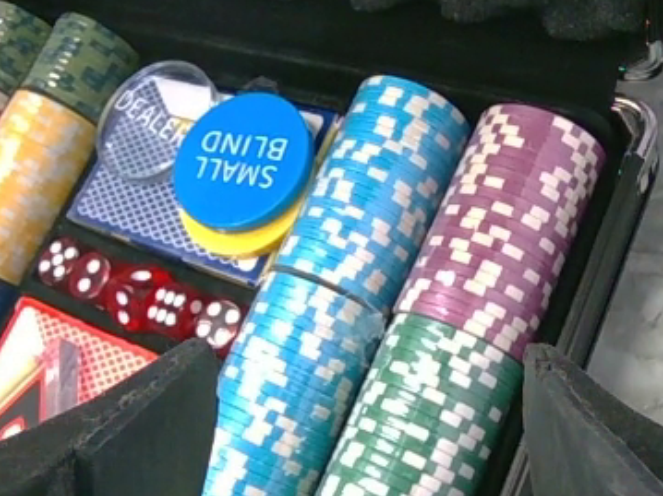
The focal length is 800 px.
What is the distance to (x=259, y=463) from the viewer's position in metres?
0.217

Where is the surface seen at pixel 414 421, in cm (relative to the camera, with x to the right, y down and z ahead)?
(2.1, 4.4, 20.2)

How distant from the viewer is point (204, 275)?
10.92 inches

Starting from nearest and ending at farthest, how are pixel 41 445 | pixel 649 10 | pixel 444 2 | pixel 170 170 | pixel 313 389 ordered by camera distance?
pixel 41 445
pixel 649 10
pixel 313 389
pixel 444 2
pixel 170 170

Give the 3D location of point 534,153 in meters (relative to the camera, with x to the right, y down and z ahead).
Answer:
(0.056, -0.026, 0.217)

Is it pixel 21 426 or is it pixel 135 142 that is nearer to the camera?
pixel 21 426

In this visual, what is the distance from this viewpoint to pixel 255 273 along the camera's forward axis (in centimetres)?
26.3

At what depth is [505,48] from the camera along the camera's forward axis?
0.790ft

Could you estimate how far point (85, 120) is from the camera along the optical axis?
31.4 cm

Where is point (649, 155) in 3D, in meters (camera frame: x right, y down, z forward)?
(0.089, -0.026, 0.218)

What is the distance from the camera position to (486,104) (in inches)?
9.40

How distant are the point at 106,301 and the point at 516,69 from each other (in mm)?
159

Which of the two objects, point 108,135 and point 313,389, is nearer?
point 313,389

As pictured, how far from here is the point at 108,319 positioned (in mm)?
286

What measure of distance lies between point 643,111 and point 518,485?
0.362ft

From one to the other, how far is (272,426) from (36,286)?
0.421ft

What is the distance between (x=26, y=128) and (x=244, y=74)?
0.282 feet

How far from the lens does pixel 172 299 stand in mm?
272

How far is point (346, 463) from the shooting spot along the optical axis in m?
0.207

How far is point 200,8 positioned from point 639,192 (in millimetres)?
175

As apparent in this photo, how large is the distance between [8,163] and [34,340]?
6.9 cm

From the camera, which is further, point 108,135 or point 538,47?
point 108,135

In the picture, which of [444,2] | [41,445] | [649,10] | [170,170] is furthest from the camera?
[170,170]
